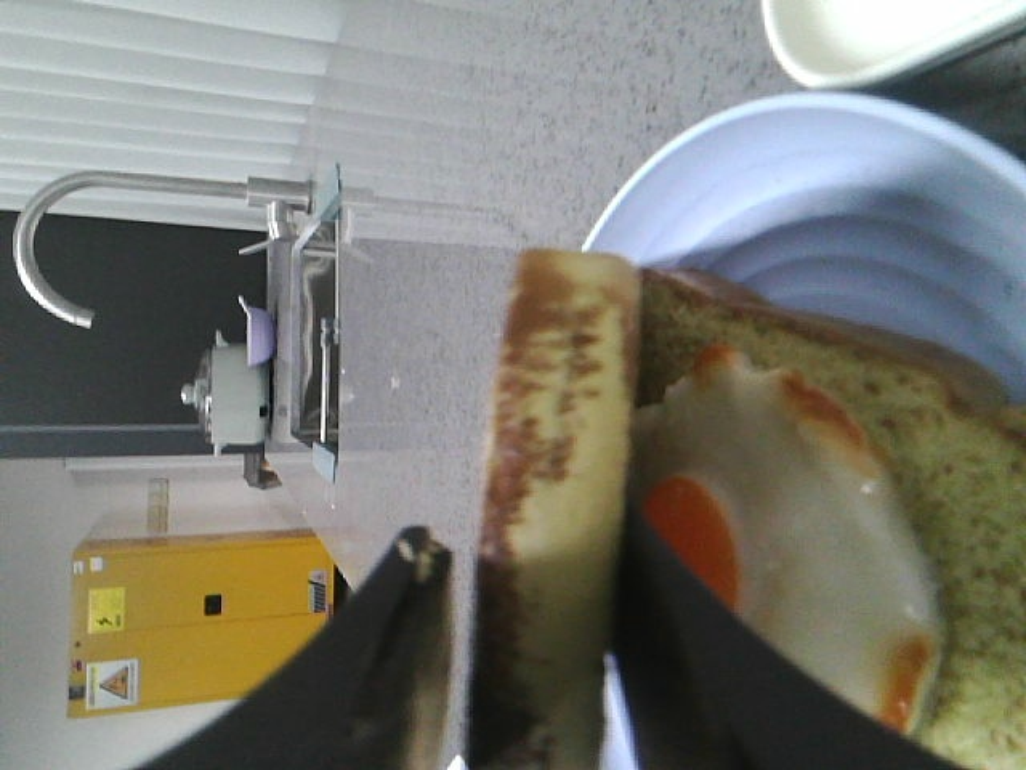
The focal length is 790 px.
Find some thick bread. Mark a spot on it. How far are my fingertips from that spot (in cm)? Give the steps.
Where the fingertips would meet: pixel (528, 583), depth ≈ 11.7 cm
Thick bread: pixel (565, 377), depth ≈ 10.3 cm
Forward = object depth - fingertip depth = 10.3 - 11.7 = -1.4 cm
Right of the fingertips ≈ 0.4 cm
Down from the fingertips ≈ -3.0 cm
Distance = √(forward² + right² + down²) = √((-1.4)² + 0.4² + (-3.0)²) = 3.3 cm
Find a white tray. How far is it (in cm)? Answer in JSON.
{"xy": [831, 44], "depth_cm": 18.1}
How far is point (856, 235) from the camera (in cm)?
18.1
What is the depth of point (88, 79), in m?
1.09
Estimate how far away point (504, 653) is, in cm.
9.9
